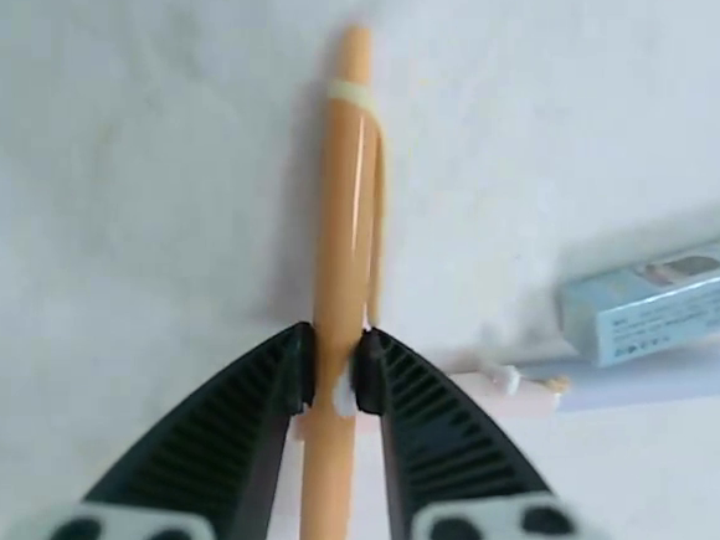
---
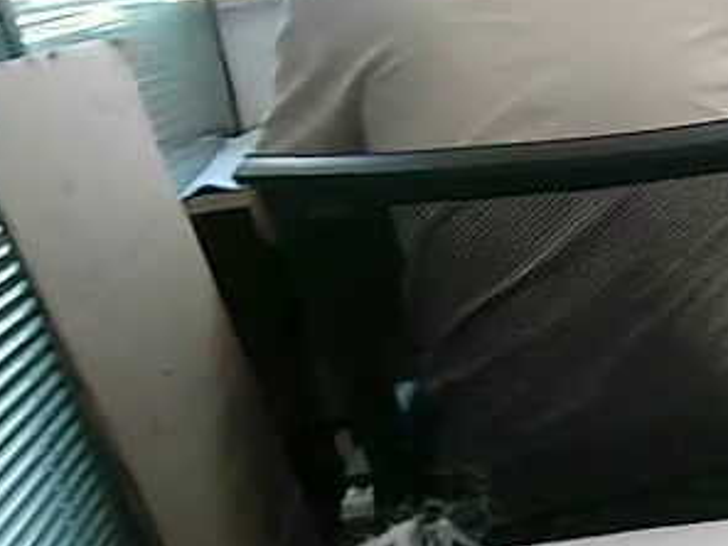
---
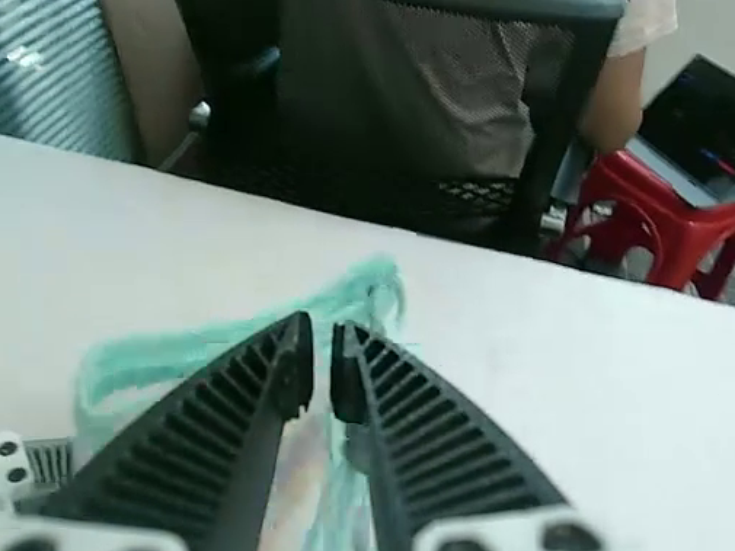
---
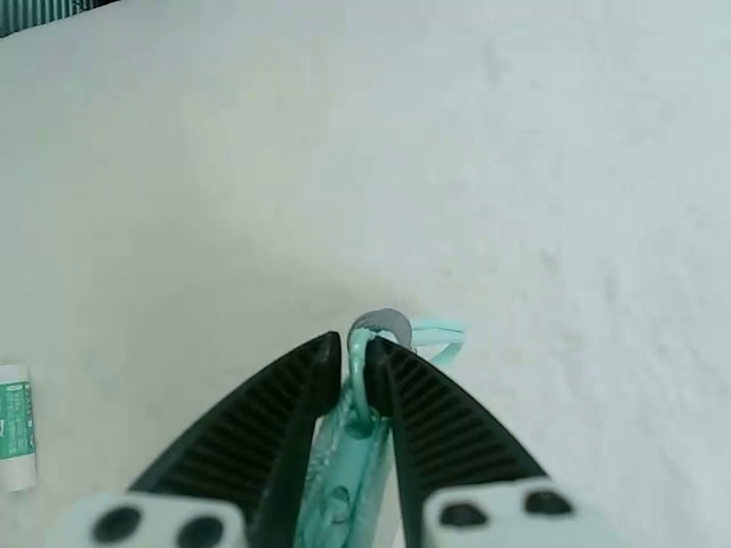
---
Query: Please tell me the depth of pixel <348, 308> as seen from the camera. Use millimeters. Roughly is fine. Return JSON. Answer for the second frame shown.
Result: {"estimate_mm": 797}
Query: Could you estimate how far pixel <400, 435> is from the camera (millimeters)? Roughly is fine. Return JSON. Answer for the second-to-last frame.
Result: {"estimate_mm": 102}
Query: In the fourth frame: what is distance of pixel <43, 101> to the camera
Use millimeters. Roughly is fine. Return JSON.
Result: {"estimate_mm": 350}
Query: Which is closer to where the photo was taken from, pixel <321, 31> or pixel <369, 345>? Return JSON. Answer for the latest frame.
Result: {"estimate": "pixel <369, 345>"}
